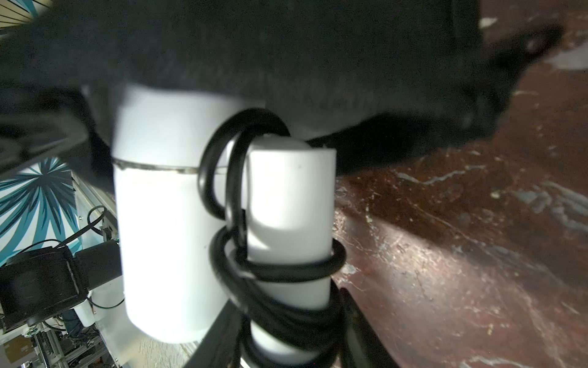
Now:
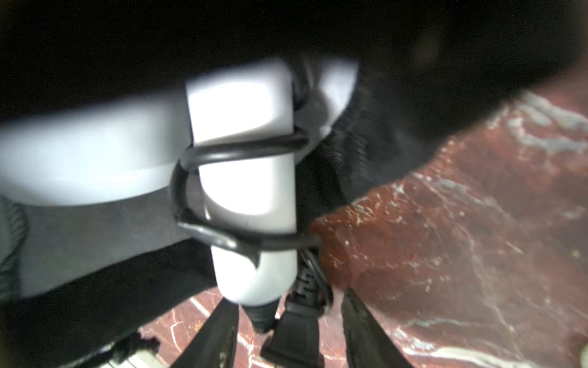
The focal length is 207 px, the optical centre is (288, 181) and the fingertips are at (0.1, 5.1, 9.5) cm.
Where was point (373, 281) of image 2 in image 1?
[438, 319]
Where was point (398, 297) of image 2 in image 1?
[462, 334]
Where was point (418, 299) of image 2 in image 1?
[481, 338]
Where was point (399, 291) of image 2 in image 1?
[463, 330]
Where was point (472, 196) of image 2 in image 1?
[524, 262]
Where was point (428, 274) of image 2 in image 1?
[489, 320]
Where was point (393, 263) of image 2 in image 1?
[456, 306]
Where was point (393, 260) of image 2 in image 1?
[456, 304]
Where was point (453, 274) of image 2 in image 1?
[512, 322]
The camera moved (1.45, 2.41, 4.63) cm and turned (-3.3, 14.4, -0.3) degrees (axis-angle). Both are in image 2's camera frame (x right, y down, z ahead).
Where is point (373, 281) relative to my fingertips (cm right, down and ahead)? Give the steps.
In image 1: (438, 319)
Lens distortion: small
With the camera's turn undone = (438, 319) rotated by (3.3, -14.4, 0.3) degrees = (366, 287)
Parallax in x = 366 - 373 = -7 px, too small to triangulate
Depth ≈ 9.7 cm
Right of the camera ≈ 4.0 cm
Down from the camera ≈ 4.4 cm
From the fingertips = (right, down, depth) - fingertips = (4.0, 4.4, 9.7) - (0.1, 5.1, 9.5) = (3.9, -0.7, 0.2) cm
Between the fingers? maybe
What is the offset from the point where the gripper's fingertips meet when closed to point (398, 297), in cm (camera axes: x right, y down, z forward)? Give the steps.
In image 1: (462, 334)
Lens distortion: small
With the camera's turn undone = (462, 334) rotated by (3.3, -14.4, 0.3) degrees = (383, 296)
Parallax in x = 383 - 398 = -15 px
Pixels from centre = 383 - 288 = 95 px
Depth = (focal length × move right - pixels from centre × move ahead) / parallax = (207 × 1.45 - 95 × 4.63) / (-15) = (300.15 - 439.85) / (-15) = -139.7 / (-15) = 9.3 cm
Right of the camera ≈ 5.0 cm
Down from the camera ≈ 4.9 cm
From the fingertips = (right, down, depth) - fingertips = (5.0, 4.9, 9.3) - (0.1, 5.1, 9.5) = (4.9, -0.2, -0.2) cm
Between the fingers? maybe
